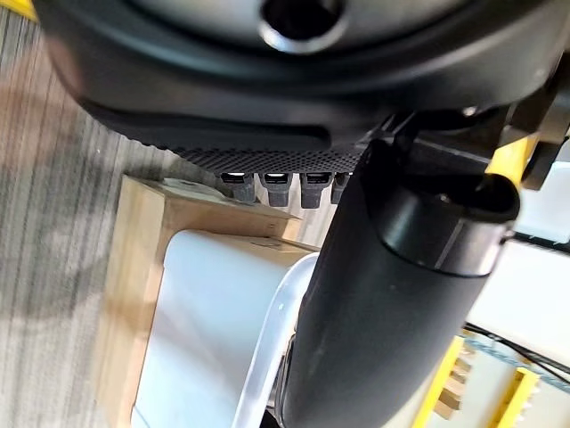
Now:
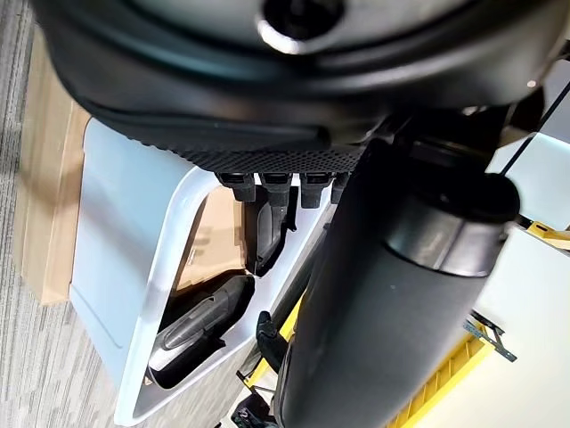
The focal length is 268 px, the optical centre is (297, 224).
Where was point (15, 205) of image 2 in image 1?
[97, 332]
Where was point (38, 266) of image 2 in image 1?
[114, 393]
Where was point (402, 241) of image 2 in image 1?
on the gripper
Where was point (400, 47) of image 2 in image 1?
on the gripper
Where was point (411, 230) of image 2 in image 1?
on the gripper
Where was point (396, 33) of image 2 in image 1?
on the gripper
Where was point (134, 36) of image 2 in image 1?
on the gripper
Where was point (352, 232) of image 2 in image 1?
on the gripper
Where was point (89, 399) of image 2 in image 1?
out of view
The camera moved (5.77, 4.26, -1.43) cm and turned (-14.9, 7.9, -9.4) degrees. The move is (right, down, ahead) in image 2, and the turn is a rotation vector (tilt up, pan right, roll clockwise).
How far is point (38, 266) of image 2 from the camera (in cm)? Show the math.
Same point in image 1: (114, 393)
Lens distortion: small
Corrected for the turn = (114, 393) rotated by (14.9, -7.9, 9.4) degrees = (58, 287)
Shift in y = 287 − 266 = 21 px
Pixels from centre = 287 − 224 = 63 px
Depth = (focal length × move down − pixels from centre × move ahead) / shift = (268 × 4.26 − 63 × (-1.43)) / 21 = (1141.68 − (-90.09)) / 21 = 1231.77 / 21 = 58.7 cm
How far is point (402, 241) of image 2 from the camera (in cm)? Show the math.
Same point in image 1: it moves with the camera, so can't triangulate
Estimated depth ≈ 5.4 cm
